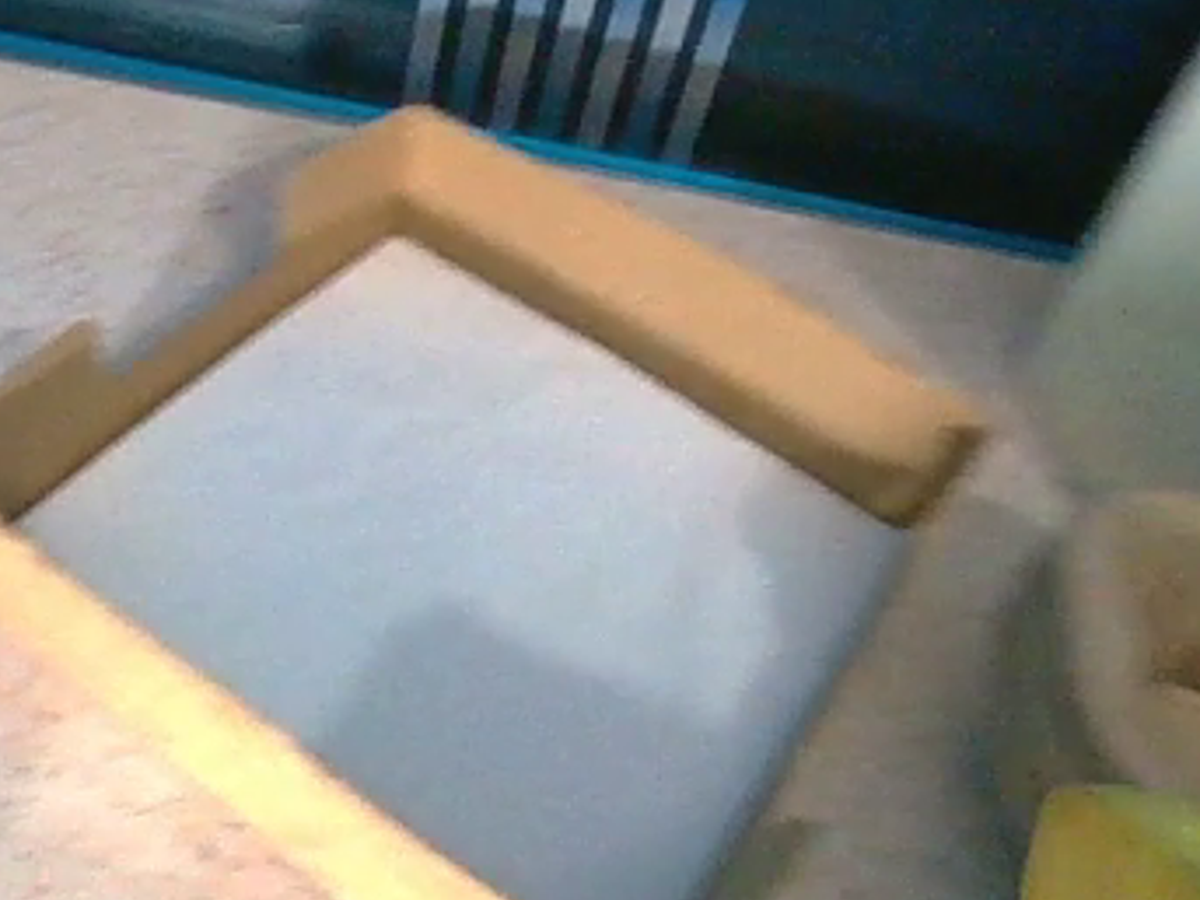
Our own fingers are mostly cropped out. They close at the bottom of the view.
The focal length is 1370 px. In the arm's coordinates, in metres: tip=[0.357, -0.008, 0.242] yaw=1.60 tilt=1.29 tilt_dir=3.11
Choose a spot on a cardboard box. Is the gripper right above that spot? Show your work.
Cardboard box: pixel (589, 264)
Spot straight below the gripper: below the image
Gap right in the image ≈ 0.086 m
Gap up in the image ≈ 0.304 m
Image right, in the arm's axes = (cos(yaw), sin(yaw)) = (cos(1.60), sin(1.60)) = (-0.029, 1.000)
Image up, in the arm's axes = (-sin(yaw), cos(yaw)) = (-1.000, -0.029)
Move = gap right × image right + gap up × image up = 0.086 × (-0.029, 1.000) + 0.304 × (-1.000, -0.029) = (-0.306, 0.077) m
New position = tip + move = (0.357, -0.008) + (-0.306, 0.077) = (0.051, 0.069) m
Distance to move = √((-0.306)² + 0.077²) = 0.316 m
Lined up (within 0.02 m)? 0.316 ≥ 0.02, so no
